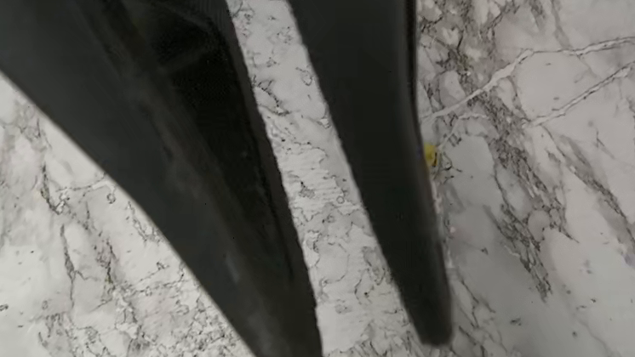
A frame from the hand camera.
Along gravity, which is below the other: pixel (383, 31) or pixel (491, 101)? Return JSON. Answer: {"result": "pixel (491, 101)"}
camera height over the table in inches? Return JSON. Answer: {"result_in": 13.0}
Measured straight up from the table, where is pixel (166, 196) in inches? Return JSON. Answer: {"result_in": 10.4}
